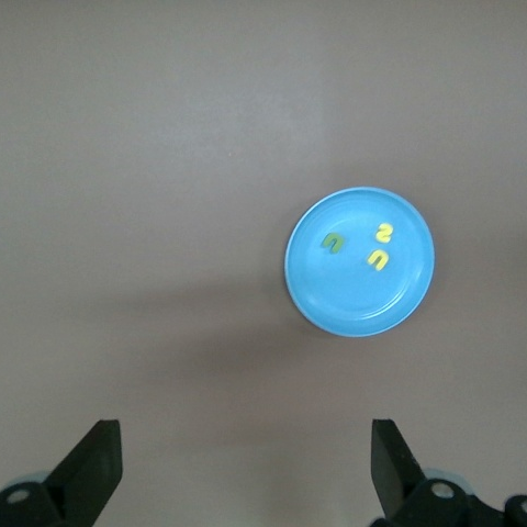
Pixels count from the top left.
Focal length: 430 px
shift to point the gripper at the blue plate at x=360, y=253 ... Right by 125 millimetres; up by 47 millimetres.
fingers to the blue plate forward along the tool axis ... 414 millimetres.
